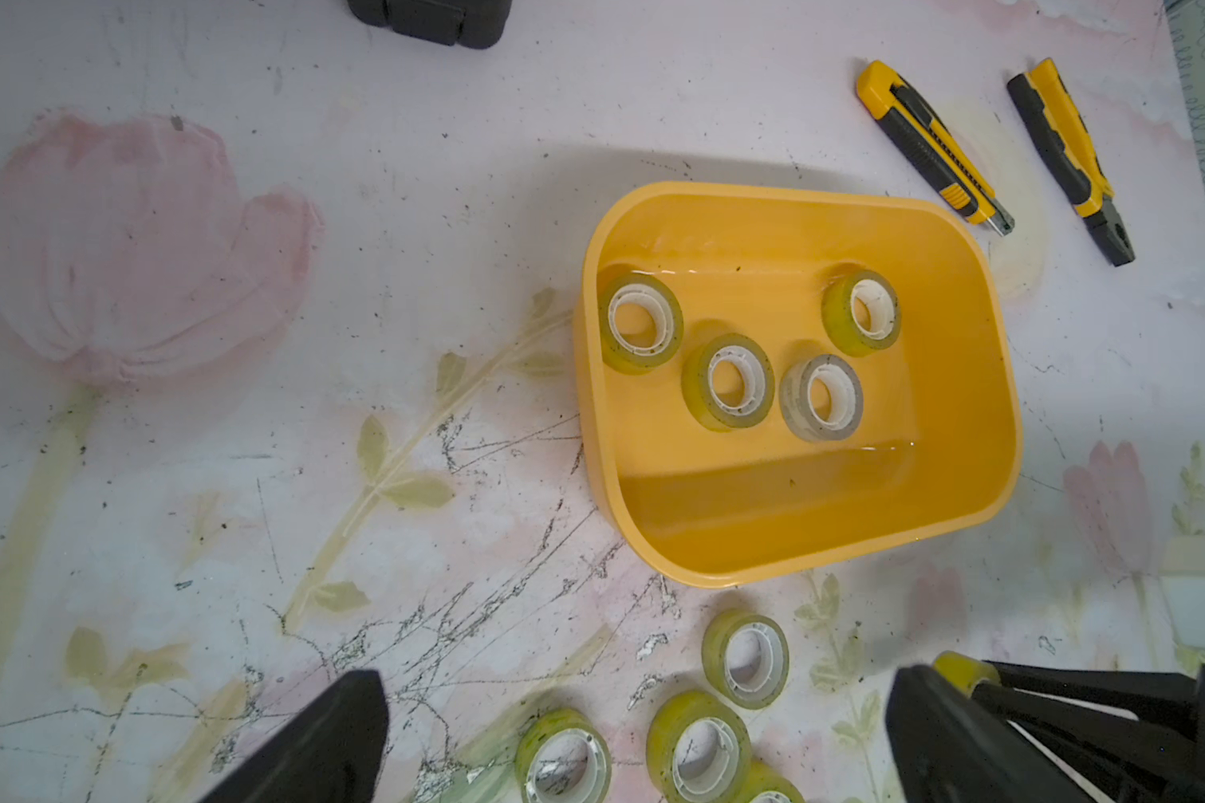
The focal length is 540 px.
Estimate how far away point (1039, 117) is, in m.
0.44
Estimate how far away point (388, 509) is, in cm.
23.5
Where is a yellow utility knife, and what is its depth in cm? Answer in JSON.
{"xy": [899, 110], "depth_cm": 36.9}
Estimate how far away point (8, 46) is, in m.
0.21
